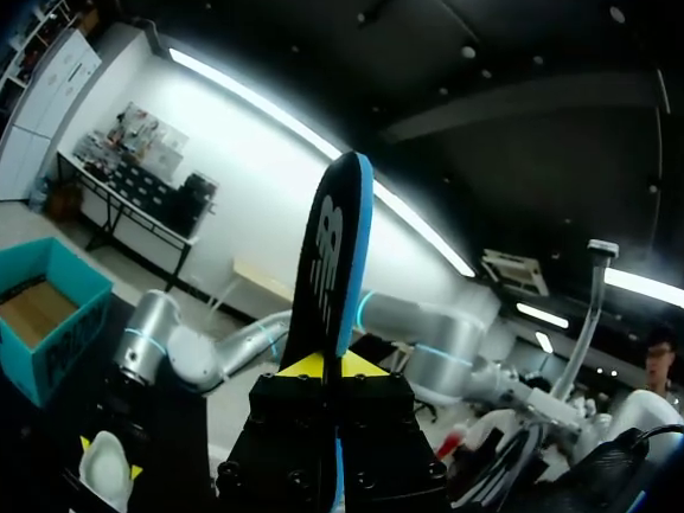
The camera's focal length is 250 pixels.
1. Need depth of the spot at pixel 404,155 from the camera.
Around 335.4 cm
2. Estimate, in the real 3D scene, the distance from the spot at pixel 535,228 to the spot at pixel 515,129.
Around 165.4 cm
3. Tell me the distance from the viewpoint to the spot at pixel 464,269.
Around 430.5 cm
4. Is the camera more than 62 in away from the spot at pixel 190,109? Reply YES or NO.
YES
